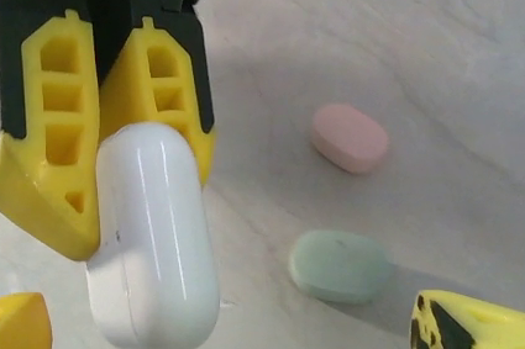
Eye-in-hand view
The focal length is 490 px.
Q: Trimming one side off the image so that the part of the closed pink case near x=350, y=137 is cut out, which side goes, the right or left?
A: Right.
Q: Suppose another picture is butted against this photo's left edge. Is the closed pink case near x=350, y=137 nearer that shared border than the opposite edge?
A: No.
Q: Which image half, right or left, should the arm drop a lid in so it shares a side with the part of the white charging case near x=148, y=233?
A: Left.
